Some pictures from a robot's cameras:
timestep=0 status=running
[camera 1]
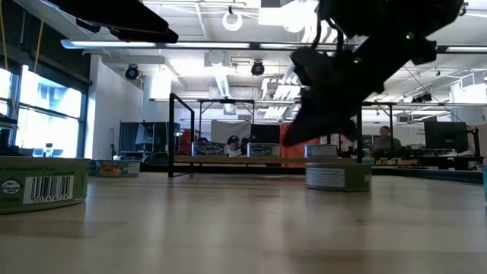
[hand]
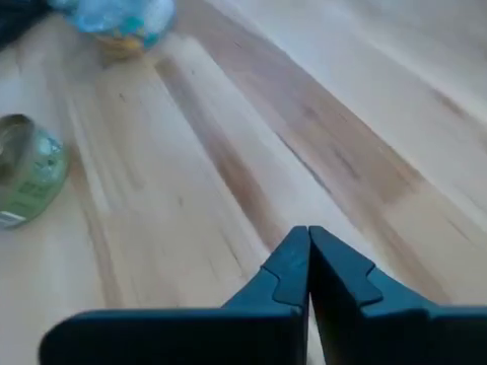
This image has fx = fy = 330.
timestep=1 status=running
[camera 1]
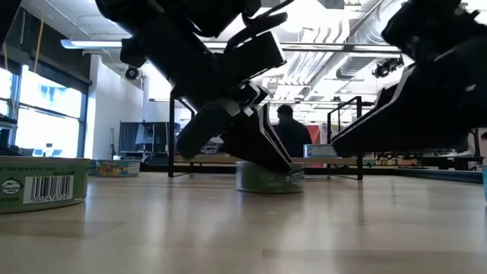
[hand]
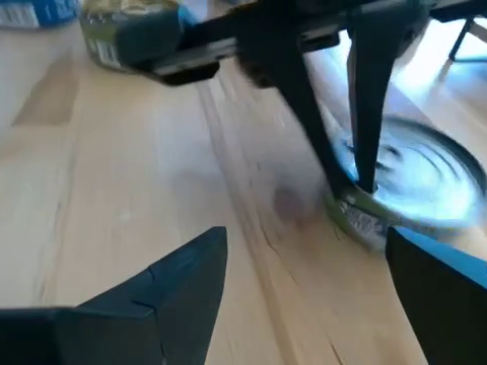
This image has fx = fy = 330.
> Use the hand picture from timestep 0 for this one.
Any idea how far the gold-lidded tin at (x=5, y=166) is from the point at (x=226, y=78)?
6.9 inches
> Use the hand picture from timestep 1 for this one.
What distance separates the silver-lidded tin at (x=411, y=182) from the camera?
6.5 inches
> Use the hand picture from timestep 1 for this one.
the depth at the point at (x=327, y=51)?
13.3 inches
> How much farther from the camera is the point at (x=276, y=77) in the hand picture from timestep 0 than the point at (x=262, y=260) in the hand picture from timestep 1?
3.0 inches
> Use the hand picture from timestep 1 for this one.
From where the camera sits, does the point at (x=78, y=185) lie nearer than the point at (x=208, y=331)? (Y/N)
N
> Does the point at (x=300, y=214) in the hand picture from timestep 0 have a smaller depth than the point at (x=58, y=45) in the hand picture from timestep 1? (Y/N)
Y
